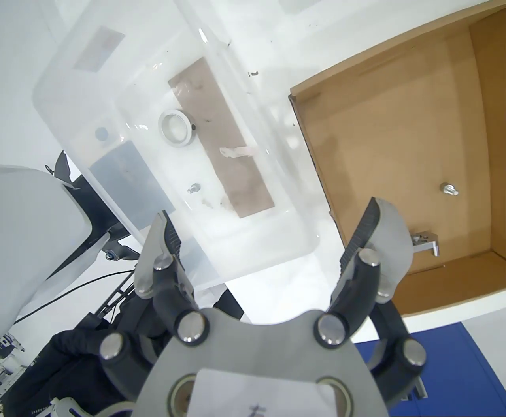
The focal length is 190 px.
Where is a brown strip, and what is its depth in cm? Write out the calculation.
Location: (195, 89)
Endpoints: (185, 69), (257, 212)
Apparent span = √((257 - 185)² + (212 - 69)²) = 160 px
True span ≈ 21.6 cm
Distance from the camera = focal length · true span / apparent span = 190 · 21.6 / 160 = 25.6 cm
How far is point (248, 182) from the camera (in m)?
0.28
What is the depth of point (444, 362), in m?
0.62
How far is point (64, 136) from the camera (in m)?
0.19
